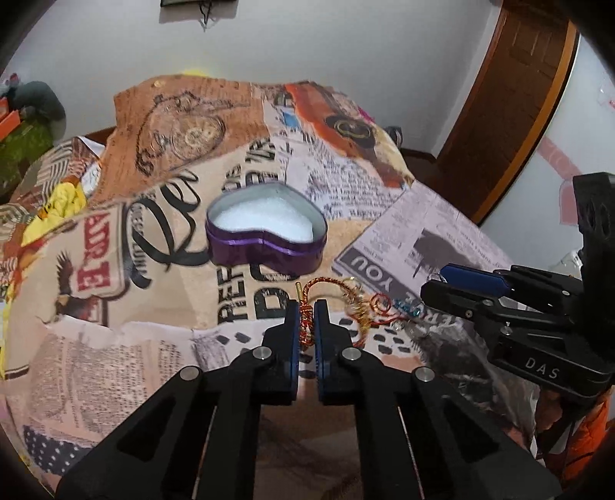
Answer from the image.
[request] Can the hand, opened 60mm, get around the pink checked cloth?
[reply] not in the image
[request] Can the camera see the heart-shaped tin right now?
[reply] yes
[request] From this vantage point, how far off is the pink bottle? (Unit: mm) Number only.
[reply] no pink bottle in view
